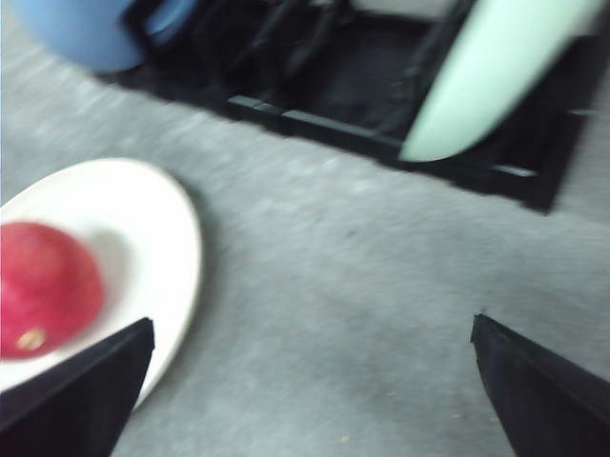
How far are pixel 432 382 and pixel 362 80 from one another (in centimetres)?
20.4

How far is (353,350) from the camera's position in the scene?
0.224 meters

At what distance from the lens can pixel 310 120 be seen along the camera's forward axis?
11.00 inches

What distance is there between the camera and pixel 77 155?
1.187ft

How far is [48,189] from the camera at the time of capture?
31.9 cm

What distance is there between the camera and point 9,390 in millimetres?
84

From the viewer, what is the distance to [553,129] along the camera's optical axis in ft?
0.604

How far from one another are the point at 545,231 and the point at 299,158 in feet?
0.509

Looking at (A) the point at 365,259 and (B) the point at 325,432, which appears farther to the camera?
(A) the point at 365,259

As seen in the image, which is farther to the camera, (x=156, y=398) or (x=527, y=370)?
(x=156, y=398)

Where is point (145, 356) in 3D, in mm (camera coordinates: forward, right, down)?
(107, -41, 32)

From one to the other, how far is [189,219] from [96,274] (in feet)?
0.210

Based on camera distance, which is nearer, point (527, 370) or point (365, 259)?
point (527, 370)

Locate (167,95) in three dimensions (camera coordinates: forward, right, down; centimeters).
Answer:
(35.3, -11.9, -10.7)

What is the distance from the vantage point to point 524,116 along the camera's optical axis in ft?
0.725

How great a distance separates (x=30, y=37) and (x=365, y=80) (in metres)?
0.406

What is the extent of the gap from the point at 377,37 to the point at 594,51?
17.0cm

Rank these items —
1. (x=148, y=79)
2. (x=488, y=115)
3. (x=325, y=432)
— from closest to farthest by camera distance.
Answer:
(x=488, y=115) < (x=325, y=432) < (x=148, y=79)

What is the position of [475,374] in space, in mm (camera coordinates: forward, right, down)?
(111, 41, 38)

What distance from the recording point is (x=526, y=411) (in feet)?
0.295

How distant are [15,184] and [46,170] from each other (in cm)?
3.0

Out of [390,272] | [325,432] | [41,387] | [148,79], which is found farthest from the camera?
[148,79]

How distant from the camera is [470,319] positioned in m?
0.215
